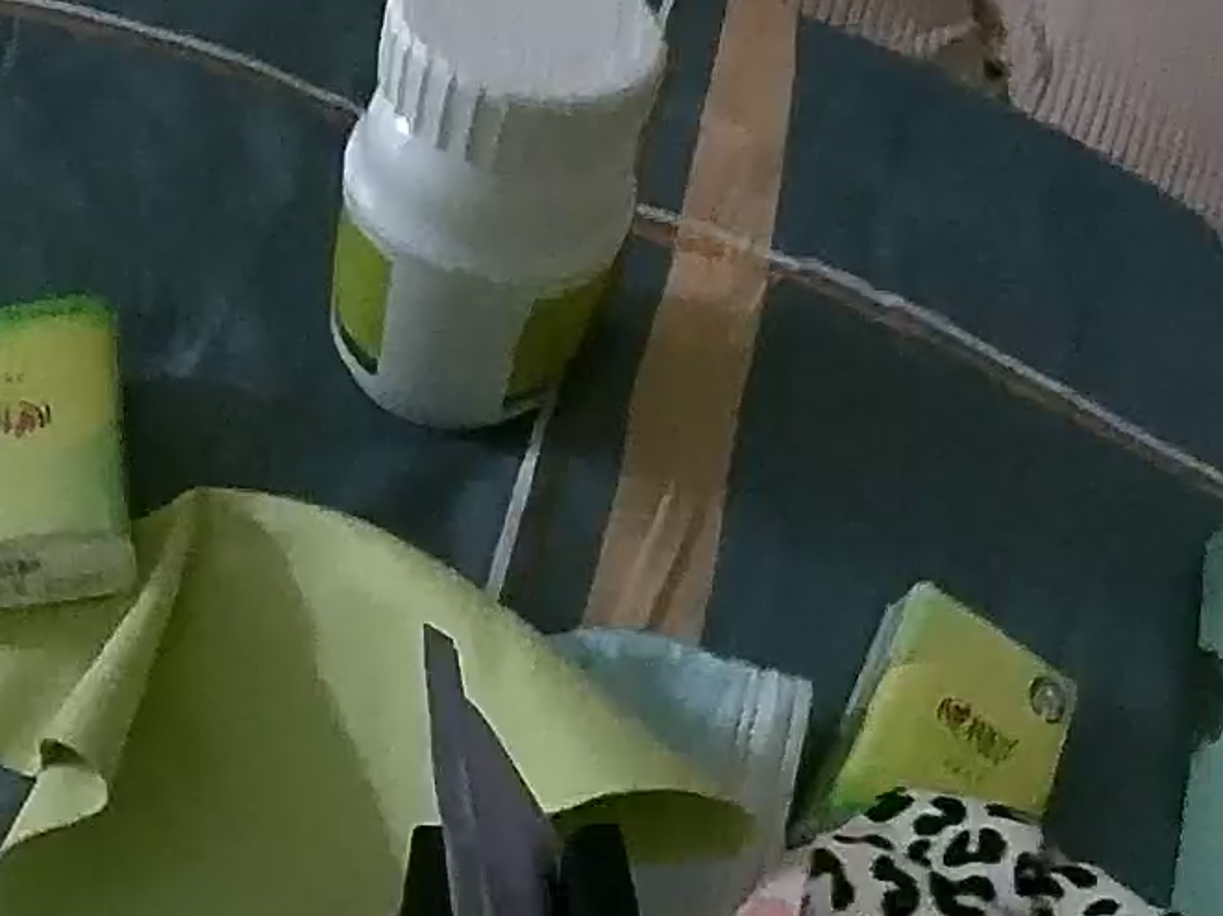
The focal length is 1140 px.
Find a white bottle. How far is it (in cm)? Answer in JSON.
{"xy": [489, 169], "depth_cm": 18.3}
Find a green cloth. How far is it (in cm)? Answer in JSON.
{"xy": [222, 746], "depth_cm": 20.0}
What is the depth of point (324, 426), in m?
0.242
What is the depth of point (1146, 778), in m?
0.237
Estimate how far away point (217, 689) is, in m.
0.204
